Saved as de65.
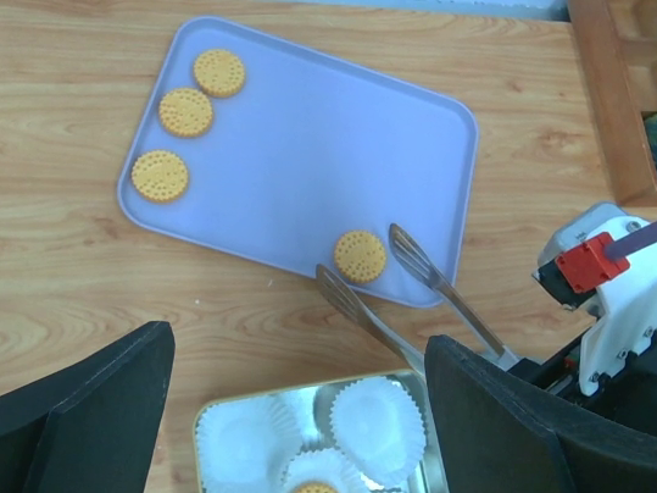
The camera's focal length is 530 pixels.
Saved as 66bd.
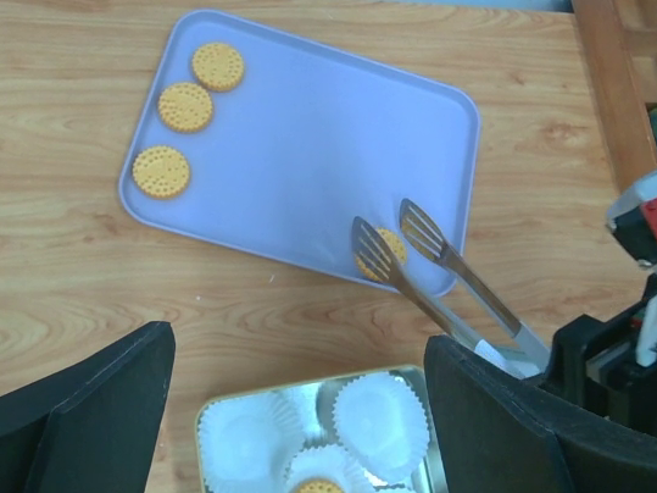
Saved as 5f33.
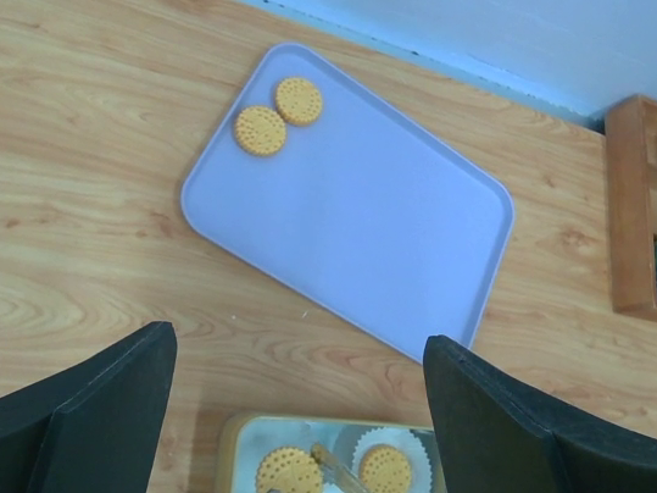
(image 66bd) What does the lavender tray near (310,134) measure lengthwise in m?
0.315 m

